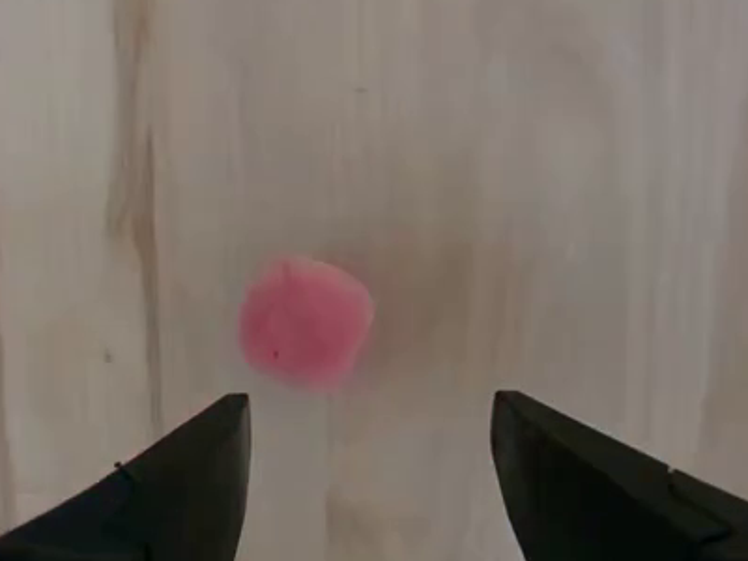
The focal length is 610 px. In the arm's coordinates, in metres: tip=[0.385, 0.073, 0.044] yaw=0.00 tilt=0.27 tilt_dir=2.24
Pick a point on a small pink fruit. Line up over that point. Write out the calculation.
Small pink fruit: pixel (307, 322)
Spot straight below the gripper: (384, 358)
Error right in the picture ≈ -0.018 m
Error up in the picture ≈ 0.011 m
Picture right, in the arm's axes = (cos(yaw), sin(yaw)) = (cos(0.00), sin(0.00)) = (1.000, 0.000)
Picture up, in the arm's axes = (-sin(yaw), cos(yaw)) = (0.000, 1.000)
Move = error right × picture right + error up × picture up = -0.018 × (1.000, 0.000) + 0.011 × (0.000, 1.000) = (-0.018, 0.011) m
Goal = tip + move = (0.385, 0.073) + (-0.018, 0.011) = (0.367, 0.084) m
Length of the move = √((-0.018)² + 0.011²) = 0.021 m
Already lined up (within 0.02 m)? 0.021 ≥ 0.02, so no
